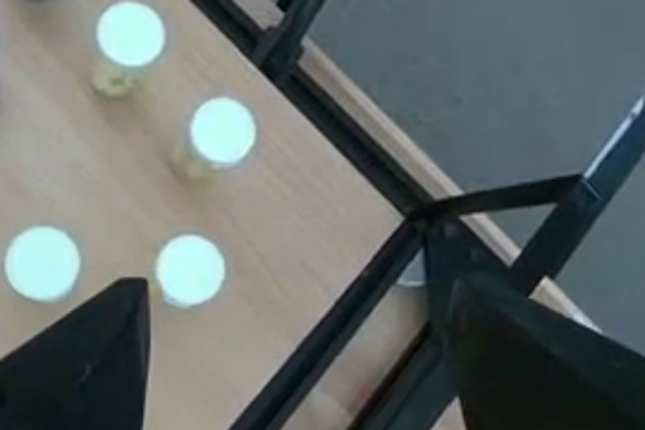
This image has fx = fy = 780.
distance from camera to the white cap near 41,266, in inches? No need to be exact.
I'd estimate 11 inches.
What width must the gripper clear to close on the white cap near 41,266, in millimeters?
Just about 26 millimeters.
